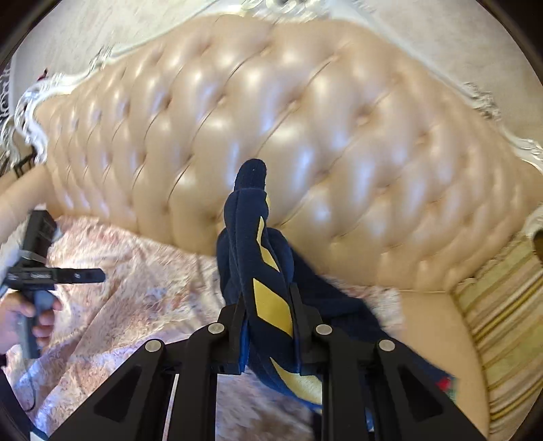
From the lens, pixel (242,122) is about 35.3 centimetres away.
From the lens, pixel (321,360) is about 6.1 centimetres away.
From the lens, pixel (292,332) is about 8.2 centimetres away.
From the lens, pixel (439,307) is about 37.4 centimetres away.
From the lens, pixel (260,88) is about 32.0 centimetres away.
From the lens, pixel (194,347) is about 6.3 centimetres away.
